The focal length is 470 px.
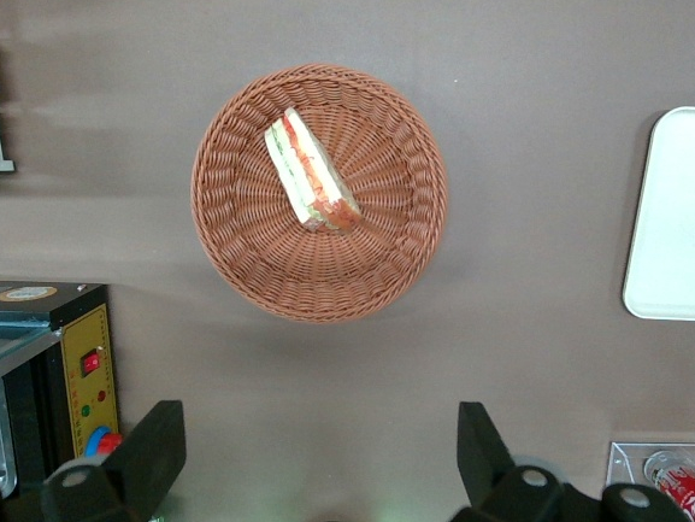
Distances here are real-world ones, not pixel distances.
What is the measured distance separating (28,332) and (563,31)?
68.6 cm

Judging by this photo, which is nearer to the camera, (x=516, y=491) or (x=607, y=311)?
(x=516, y=491)

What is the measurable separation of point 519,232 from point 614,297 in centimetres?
15.7

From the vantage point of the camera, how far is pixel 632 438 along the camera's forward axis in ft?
2.110

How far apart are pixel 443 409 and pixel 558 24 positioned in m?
0.505

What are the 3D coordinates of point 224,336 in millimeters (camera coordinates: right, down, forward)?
(-164, 102, 630)

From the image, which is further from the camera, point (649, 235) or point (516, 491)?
point (649, 235)

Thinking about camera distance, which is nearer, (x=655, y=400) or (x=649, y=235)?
(x=649, y=235)

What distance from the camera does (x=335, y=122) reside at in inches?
21.89

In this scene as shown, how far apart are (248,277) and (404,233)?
198mm

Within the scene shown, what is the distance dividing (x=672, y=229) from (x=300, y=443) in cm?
56.7

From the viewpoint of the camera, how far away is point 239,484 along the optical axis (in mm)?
678

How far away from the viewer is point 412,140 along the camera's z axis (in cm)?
52.9

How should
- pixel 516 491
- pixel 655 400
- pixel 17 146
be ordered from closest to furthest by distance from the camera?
1. pixel 516 491
2. pixel 17 146
3. pixel 655 400

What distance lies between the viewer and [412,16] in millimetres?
538

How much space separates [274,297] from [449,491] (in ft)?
1.269

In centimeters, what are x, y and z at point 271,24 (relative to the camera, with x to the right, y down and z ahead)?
(-8.9, -27.6, 54.5)

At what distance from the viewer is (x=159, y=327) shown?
63.1 cm

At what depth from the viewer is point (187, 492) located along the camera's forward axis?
68.5 cm

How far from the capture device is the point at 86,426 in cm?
57.2

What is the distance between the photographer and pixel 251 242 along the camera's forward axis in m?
0.590

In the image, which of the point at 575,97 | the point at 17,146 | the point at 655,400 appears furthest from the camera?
the point at 655,400

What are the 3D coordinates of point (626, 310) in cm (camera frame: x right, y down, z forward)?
(36.9, 6.5, 60.4)
